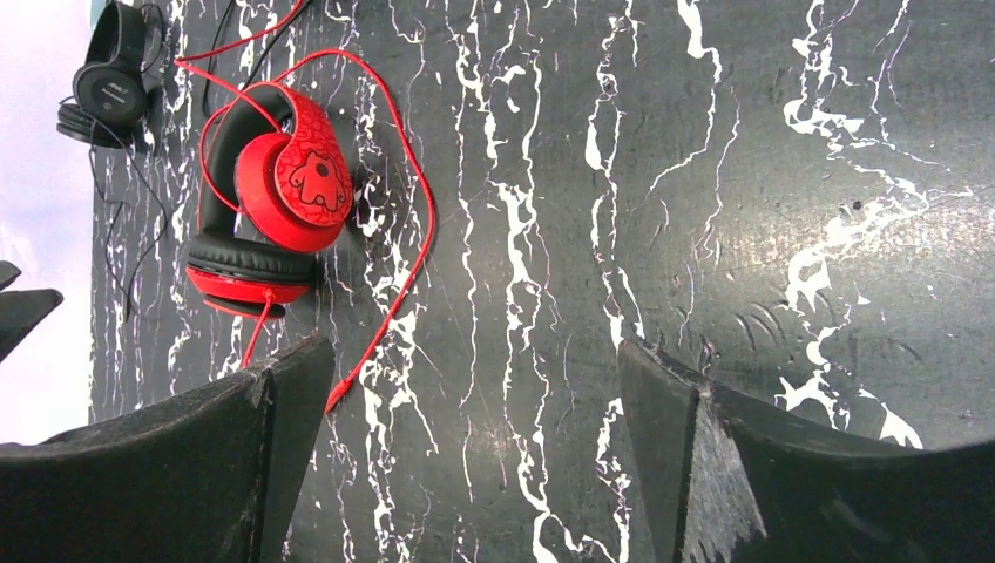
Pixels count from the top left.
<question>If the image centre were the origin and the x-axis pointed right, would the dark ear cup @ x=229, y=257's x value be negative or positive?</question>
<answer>Negative</answer>
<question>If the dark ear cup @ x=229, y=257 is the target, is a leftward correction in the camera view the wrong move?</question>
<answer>No</answer>
